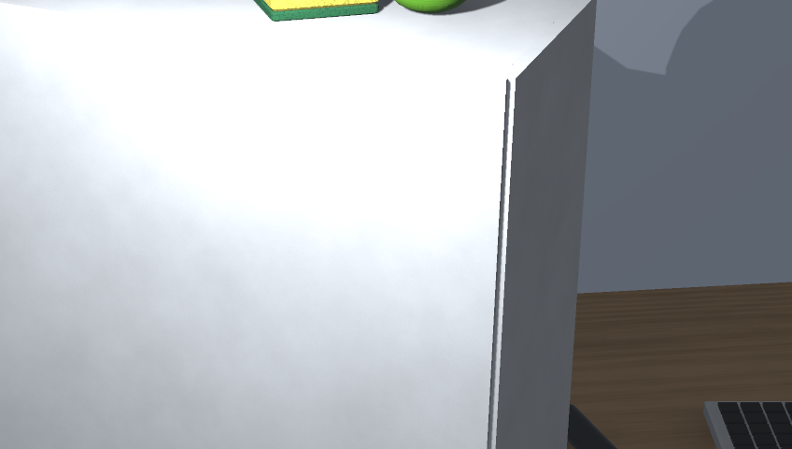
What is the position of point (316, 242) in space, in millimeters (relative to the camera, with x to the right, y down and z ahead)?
(-48, 11, 1483)

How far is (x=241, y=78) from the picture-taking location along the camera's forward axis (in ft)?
4.79

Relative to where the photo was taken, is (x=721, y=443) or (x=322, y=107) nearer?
(x=322, y=107)

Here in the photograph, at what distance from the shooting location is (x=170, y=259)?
152.4 centimetres

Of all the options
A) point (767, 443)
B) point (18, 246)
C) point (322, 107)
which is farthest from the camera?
point (767, 443)

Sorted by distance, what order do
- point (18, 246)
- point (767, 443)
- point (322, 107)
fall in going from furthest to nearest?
1. point (767, 443)
2. point (18, 246)
3. point (322, 107)

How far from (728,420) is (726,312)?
0.25 m

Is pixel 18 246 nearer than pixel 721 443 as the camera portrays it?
Yes

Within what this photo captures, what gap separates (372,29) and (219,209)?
14.5 centimetres

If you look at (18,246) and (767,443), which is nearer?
(18,246)

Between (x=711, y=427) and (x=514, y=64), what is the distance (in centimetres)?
68.8

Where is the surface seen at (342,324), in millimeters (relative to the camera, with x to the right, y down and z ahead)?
(-33, 61, 1497)

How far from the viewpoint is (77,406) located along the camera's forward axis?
1.59 metres

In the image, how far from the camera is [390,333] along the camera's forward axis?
58.57 inches

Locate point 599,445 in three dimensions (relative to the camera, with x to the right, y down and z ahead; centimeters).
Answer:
(16.3, 17.7, 195.7)

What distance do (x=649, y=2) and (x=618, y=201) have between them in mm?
211

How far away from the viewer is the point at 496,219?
1.43 meters

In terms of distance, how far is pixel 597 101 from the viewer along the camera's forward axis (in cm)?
242.1

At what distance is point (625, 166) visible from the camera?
2455 millimetres

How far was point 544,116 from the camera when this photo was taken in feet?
4.84

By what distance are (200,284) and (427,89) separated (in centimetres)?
21.0

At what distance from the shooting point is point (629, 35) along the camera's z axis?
2399 mm

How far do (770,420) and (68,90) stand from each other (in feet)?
2.52
